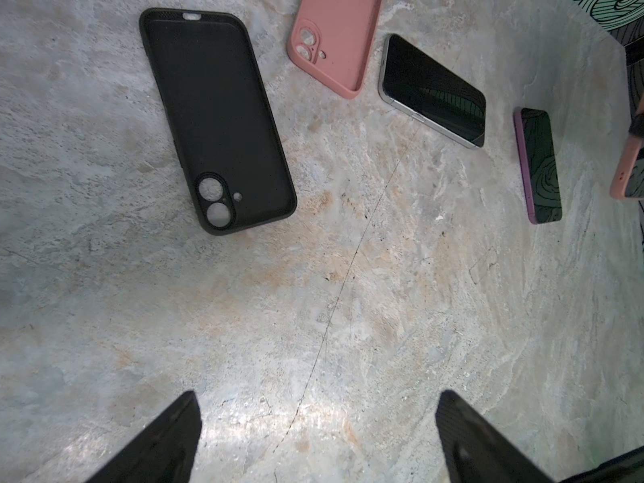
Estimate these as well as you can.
Query: Does the gap between the lens and point (599, 177) exceed 38 in?
A. No
B. Yes
Result: A. No
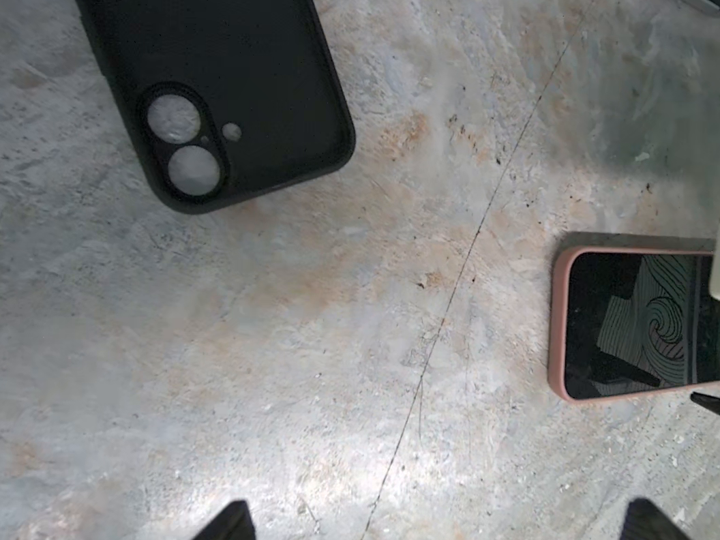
Query: Does the gap between the lens and point (658, 513) exceed 1.3 in?
A. Yes
B. No
Result: A. Yes
